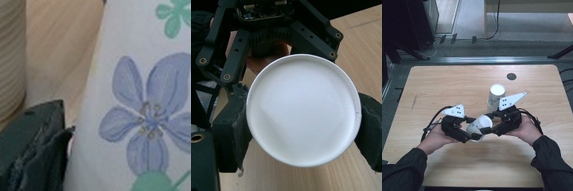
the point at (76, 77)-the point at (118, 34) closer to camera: the point at (118, 34)
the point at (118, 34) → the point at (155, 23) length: 0.3 inches
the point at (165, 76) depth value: 2.7 inches
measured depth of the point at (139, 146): 2.9 inches
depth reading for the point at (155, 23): 2.8 inches
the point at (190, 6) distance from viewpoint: 2.6 inches
